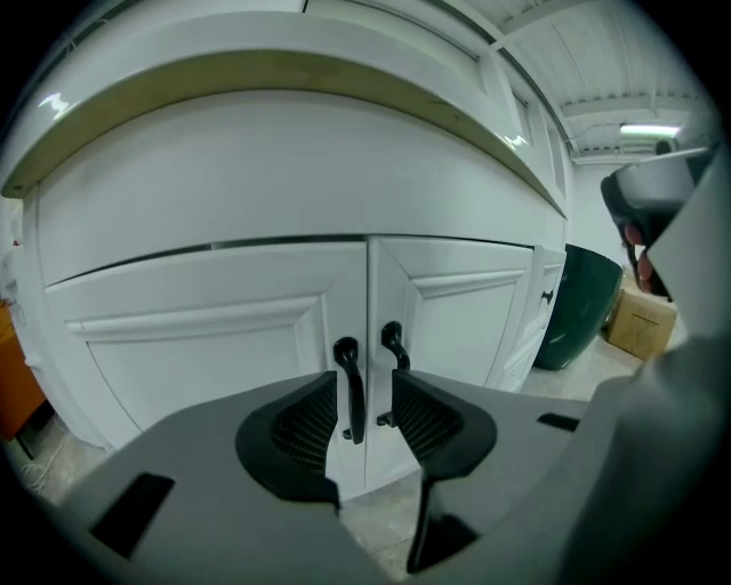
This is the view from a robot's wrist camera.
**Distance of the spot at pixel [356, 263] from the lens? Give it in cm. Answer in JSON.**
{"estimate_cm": 10.2}

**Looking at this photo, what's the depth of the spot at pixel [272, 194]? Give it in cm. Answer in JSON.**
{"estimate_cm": 7.6}

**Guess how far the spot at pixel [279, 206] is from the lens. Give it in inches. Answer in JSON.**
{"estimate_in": 3.1}

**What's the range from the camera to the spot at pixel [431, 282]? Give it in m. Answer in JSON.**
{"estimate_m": 0.135}

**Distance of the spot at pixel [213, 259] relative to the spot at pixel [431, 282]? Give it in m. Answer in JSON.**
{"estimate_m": 0.150}

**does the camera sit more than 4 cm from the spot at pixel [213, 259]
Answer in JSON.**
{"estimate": true}

